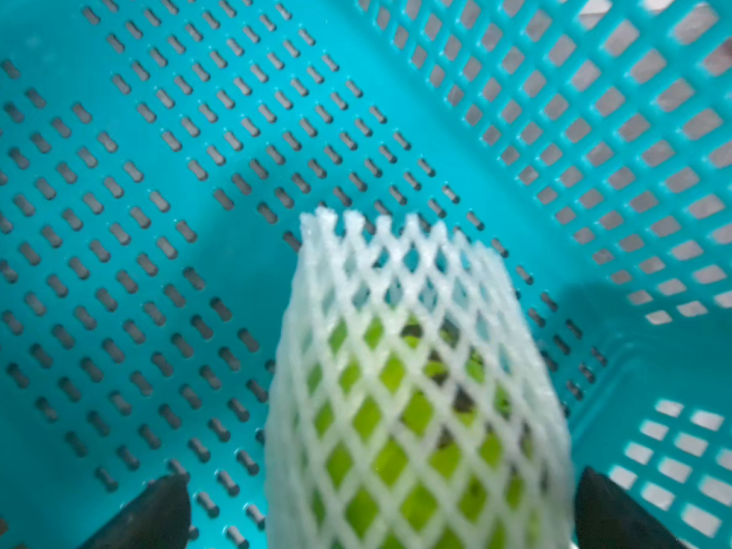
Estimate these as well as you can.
Q1. To center the gripper on the blue basket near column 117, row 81, go left or right?
A: left
B: right
A1. A

Q2. What's the approach distance from the fingertips to the blue basket?
A: 12.4cm
B: 1.2cm
C: 2.7cm
D: 5.7cm
A2. A

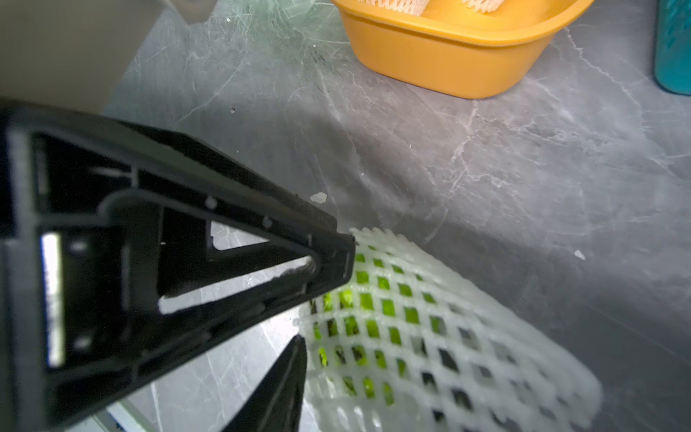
Q3. To center the gripper on the yellow tub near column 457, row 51, go left or right?
A: right
B: left
A3. A

Q4. What's the approach distance from the fingertips to the yellow tub?
A: 31.4cm
B: 10.1cm
C: 17.9cm
D: 5.8cm
A4. B

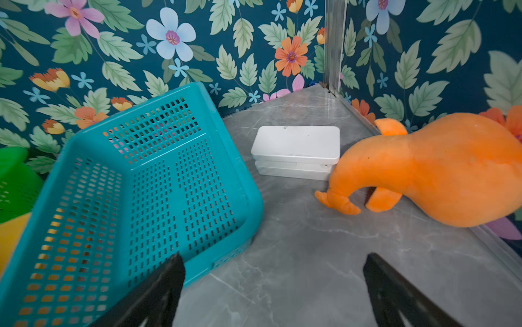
Q5. To center the gripper on the blue basket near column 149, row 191, go left or right?
A: right
B: left
A5. B

Q6. What's the approach distance from the fingertips to the blue basket?
A: 22.8cm
B: 45.6cm
A6. A

